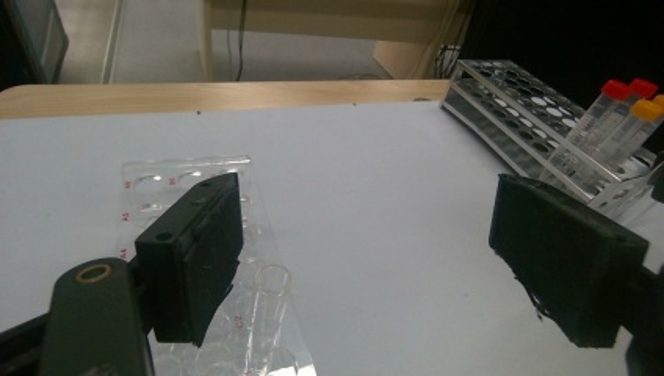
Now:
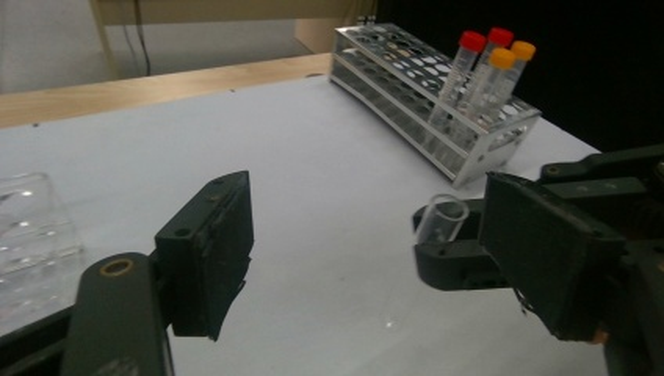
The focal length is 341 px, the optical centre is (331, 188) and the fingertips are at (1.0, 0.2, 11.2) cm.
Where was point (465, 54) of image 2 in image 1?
[605, 100]
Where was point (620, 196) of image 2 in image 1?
out of view
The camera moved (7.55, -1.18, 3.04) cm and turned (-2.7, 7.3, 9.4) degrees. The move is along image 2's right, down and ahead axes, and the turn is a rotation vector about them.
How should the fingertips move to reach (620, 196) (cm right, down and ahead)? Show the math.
Same point in image 1: out of view, so can't triangulate
Estimated depth ≈ 13.8 cm
Right of the camera = (x - centre x) · depth / focal length = (620 - 331) · 13.8 / 341 = 11.7 cm
Down from the camera = (y - centre y) · depth / focal length = (196 - 188) · 13.8 / 341 = 0.3 cm
Offset = (right, down, depth) - fingertips = (11.7, 0.3, 13.8) - (1.0, 0.2, 11.2) = (10.7, 0.1, 2.6) cm
Between the fingers? no
